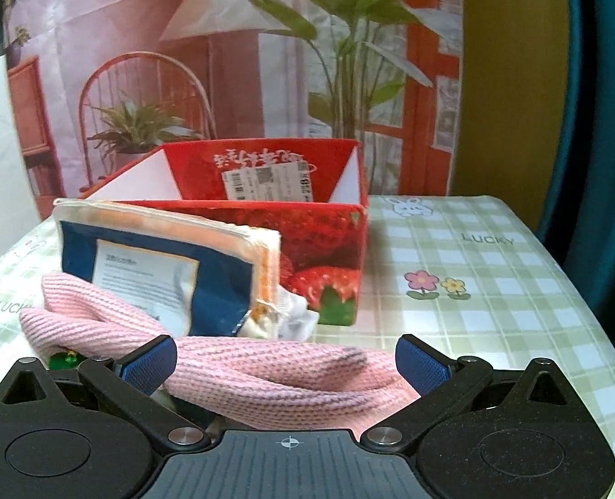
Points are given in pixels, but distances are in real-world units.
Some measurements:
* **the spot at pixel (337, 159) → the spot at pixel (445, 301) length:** 0.246 metres
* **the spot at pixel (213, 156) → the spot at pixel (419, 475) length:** 0.505 metres
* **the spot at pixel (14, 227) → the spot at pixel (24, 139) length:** 0.348 metres
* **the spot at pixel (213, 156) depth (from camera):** 0.488 metres
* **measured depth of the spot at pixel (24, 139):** 0.763 metres
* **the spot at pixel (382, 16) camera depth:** 0.512 metres
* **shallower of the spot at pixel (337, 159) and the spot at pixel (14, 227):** the spot at pixel (337, 159)
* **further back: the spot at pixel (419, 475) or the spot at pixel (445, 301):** the spot at pixel (445, 301)
